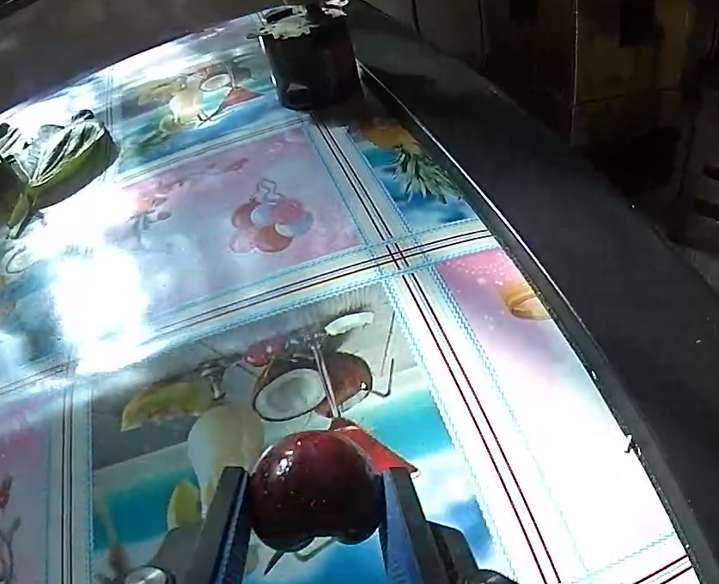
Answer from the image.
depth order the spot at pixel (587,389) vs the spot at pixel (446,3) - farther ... The spot at pixel (446,3)
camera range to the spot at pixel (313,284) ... 210 mm
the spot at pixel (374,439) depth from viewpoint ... 159 mm
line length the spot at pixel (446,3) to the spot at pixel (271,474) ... 1408 mm
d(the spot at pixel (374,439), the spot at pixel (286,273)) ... 86 mm
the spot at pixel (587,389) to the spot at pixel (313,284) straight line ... 111 mm
